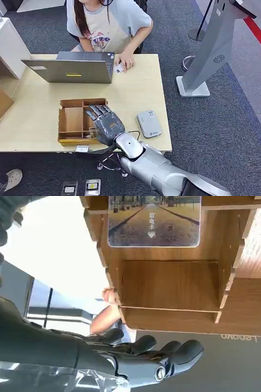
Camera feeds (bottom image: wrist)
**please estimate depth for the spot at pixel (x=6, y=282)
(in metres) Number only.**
1.112

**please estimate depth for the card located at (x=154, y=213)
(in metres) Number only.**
0.140

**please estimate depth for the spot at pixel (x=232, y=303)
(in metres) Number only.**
0.229

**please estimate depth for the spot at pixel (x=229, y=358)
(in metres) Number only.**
0.321

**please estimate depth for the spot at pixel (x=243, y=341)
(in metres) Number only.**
0.333

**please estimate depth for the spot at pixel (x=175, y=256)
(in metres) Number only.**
0.225

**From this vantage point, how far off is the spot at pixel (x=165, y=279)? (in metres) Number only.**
0.225

